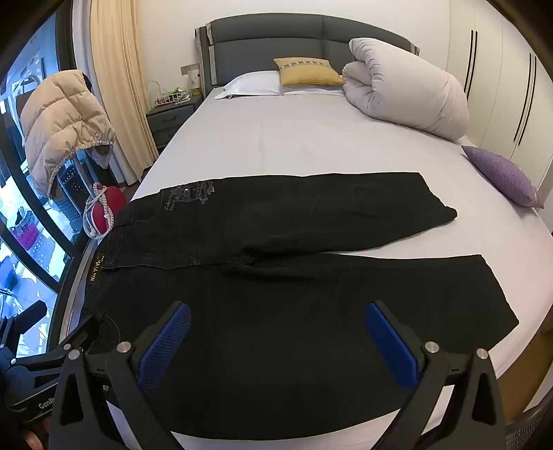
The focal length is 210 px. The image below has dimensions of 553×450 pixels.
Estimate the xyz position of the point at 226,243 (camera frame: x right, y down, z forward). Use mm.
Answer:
(-76, 5, 314)

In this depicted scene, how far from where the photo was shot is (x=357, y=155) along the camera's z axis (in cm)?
59.3

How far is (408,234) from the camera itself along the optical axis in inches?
14.69

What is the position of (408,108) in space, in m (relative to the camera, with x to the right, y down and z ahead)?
(0.693, -0.696, 0.809)

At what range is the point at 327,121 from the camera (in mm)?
807

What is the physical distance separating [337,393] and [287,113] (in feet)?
3.441

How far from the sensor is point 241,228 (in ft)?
1.110

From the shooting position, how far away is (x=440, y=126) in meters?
0.826

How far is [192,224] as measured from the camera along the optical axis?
0.346 metres

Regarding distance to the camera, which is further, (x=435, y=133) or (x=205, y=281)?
(x=435, y=133)

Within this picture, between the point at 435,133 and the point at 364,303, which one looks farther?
the point at 435,133

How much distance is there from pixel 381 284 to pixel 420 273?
86mm

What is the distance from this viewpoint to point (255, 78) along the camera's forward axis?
52.00 inches

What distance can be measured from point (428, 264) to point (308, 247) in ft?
0.717

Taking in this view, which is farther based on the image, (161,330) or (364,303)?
(364,303)

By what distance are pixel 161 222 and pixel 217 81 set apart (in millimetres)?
1996

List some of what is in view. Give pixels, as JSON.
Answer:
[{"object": "purple cushion", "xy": [501, 177]}]

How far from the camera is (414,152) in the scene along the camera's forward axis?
0.660 meters
